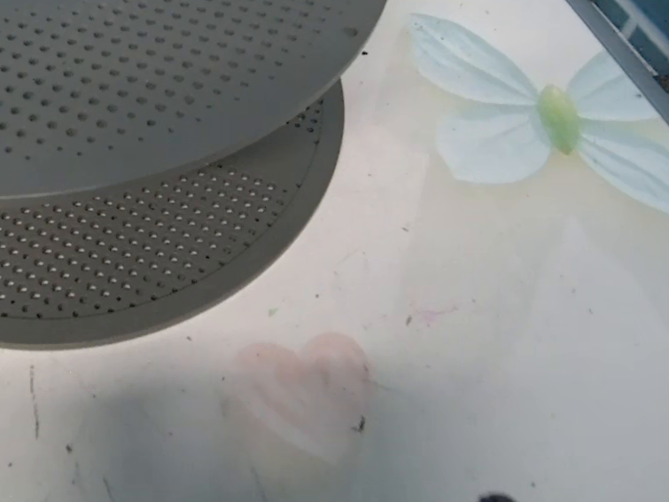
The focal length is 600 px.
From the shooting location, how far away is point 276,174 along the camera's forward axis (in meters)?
0.204

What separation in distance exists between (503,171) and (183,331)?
12.3 centimetres

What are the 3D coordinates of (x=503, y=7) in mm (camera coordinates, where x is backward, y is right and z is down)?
(-277, 68, -98)

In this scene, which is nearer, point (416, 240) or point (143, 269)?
point (143, 269)

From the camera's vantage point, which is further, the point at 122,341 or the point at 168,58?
the point at 122,341

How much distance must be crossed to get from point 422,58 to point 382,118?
38 mm

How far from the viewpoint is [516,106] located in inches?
9.72

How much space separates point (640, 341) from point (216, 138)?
0.141 meters

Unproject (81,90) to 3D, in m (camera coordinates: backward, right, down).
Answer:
(-0.122, -0.055, -0.033)

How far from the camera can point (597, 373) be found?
19.5 centimetres

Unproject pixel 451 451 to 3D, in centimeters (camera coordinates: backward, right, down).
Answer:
(-17.3, 2.7, 4.7)

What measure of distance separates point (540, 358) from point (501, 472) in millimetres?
35

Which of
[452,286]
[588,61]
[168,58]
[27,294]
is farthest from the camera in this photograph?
[588,61]

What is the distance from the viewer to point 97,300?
16.7 cm

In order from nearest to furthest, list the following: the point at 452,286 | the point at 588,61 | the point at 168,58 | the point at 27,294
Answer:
the point at 168,58 → the point at 27,294 → the point at 452,286 → the point at 588,61

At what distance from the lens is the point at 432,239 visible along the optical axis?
20.7 cm

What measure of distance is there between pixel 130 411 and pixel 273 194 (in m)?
0.079

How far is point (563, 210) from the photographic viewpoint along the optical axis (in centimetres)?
22.5

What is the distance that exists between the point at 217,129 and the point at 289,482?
8.6 cm

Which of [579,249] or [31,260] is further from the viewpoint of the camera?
[579,249]

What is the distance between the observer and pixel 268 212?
0.639ft

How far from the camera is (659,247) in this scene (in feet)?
0.738

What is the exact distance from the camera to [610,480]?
7.09 inches
